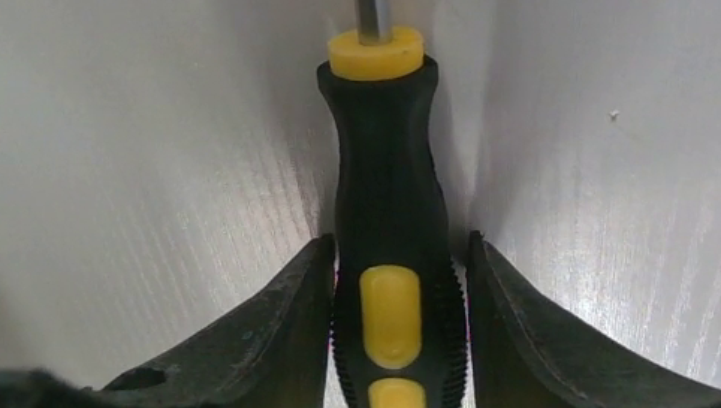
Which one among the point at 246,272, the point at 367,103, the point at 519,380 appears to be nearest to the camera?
the point at 519,380

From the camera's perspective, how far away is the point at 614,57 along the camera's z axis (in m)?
0.118

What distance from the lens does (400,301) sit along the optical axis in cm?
12.8

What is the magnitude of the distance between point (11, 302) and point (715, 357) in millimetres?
184

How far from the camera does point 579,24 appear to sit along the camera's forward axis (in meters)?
0.115

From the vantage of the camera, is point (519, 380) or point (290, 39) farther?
point (290, 39)

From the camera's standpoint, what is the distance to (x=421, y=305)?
0.424ft

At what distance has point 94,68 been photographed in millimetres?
130

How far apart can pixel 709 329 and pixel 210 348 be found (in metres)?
0.130

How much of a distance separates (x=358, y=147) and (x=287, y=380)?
0.052 meters

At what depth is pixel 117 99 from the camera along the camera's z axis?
134 millimetres

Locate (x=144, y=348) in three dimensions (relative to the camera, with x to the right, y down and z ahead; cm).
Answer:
(-5.8, 3.9, 18.0)

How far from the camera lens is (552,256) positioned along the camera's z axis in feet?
0.486

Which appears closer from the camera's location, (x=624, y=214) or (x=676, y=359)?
(x=624, y=214)

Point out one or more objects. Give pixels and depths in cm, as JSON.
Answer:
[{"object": "screwdriver", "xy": [385, 178], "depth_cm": 12.1}]

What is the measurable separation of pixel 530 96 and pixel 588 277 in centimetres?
5.1

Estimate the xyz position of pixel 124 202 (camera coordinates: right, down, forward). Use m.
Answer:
(-0.053, 0.000, 0.150)

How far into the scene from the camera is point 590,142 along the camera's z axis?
0.130 m
